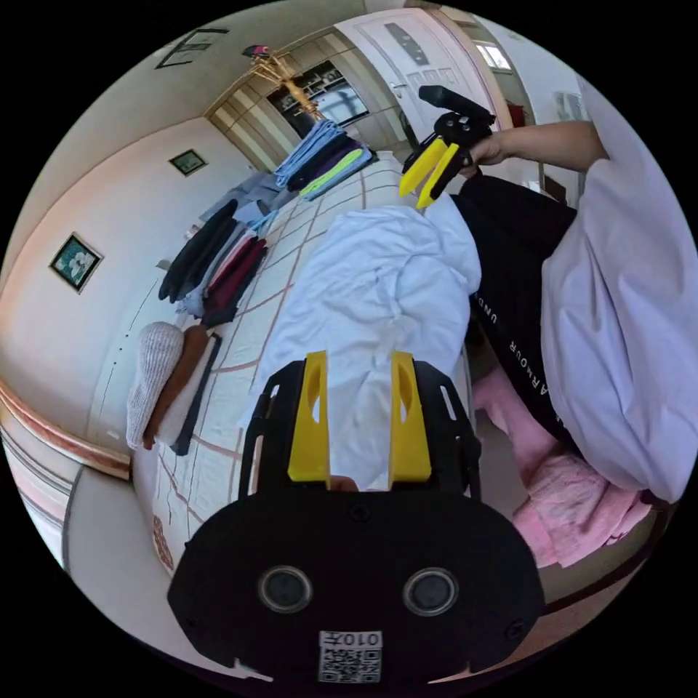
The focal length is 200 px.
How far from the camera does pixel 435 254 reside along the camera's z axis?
32.7 cm

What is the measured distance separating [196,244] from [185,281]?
0.427 feet

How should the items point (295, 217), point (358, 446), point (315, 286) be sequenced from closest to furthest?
point (358, 446), point (315, 286), point (295, 217)

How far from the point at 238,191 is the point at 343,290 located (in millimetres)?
3471

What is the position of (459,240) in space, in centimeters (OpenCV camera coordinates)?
(20.9, -22.2, 32.4)

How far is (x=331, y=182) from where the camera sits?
79.9cm

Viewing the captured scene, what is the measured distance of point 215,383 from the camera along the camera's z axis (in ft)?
1.69

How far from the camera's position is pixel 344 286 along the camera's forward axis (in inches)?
14.86

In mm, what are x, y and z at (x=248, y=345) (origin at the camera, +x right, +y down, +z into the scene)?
(-268, -26, 495)

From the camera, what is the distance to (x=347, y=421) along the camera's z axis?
0.26 meters

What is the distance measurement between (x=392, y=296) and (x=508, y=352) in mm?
211

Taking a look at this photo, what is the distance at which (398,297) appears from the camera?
30.3 cm

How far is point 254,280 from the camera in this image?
0.70m

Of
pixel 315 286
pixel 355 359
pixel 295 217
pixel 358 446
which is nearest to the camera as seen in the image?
pixel 358 446

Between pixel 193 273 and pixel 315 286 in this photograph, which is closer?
pixel 315 286

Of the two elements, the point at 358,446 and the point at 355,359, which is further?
the point at 355,359

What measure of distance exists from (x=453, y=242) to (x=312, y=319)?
0.31 m

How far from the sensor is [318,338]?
351 millimetres

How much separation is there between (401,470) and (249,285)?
0.83 meters

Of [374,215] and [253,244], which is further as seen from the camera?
[253,244]

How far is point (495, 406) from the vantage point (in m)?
0.38

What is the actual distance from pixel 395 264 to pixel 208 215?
3.00m

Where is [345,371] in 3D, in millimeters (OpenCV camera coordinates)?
(-8, 23, 293)
